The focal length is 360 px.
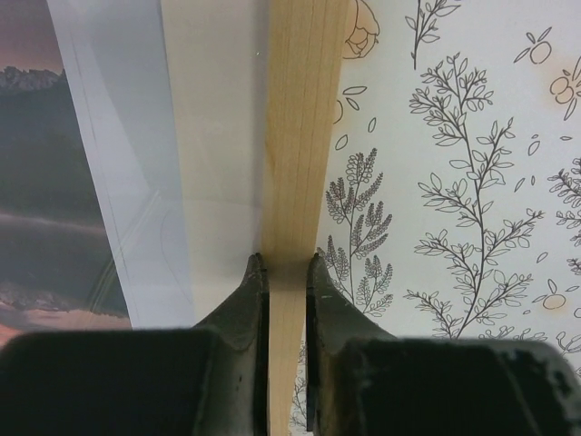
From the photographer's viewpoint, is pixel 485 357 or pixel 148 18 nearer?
pixel 485 357

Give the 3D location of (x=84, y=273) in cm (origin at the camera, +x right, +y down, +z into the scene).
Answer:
(-10.7, 2.8, 17.9)

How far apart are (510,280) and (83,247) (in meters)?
0.195

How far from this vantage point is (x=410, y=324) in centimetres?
17.3

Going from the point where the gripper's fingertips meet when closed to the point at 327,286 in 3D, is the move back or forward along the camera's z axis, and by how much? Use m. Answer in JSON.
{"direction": "back", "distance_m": 0.042}

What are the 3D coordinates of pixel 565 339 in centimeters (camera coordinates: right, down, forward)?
(12.7, 5.7, 16.7)

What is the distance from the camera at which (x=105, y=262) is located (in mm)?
173

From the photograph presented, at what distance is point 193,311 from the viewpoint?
0.608 ft

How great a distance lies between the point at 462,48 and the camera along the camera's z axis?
106mm

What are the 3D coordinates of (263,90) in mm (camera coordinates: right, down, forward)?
(-11, -43, 120)

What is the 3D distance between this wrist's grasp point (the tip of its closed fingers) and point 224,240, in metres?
0.032

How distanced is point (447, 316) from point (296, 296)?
10.2 centimetres

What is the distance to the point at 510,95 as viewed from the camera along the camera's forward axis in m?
0.112

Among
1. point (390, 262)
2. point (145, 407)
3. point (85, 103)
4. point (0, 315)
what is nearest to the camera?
point (145, 407)

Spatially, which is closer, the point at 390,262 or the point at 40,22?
the point at 40,22

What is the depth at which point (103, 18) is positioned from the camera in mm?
113

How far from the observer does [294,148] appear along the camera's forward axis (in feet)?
0.383

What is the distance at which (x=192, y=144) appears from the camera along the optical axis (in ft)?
0.439

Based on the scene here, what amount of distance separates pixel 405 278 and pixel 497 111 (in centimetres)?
7.7

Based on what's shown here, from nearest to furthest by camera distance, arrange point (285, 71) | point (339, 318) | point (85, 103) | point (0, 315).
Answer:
point (339, 318)
point (285, 71)
point (85, 103)
point (0, 315)

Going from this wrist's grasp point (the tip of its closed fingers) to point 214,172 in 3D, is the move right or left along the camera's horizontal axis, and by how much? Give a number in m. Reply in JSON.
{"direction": "left", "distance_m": 0.030}

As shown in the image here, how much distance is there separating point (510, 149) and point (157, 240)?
0.147 meters

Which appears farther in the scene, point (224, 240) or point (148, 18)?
point (224, 240)

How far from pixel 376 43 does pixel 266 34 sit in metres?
0.034

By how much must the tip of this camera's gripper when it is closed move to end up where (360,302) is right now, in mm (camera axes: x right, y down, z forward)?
(33, 20, 20)

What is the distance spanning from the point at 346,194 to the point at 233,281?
7.1 cm

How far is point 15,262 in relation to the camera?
0.590ft
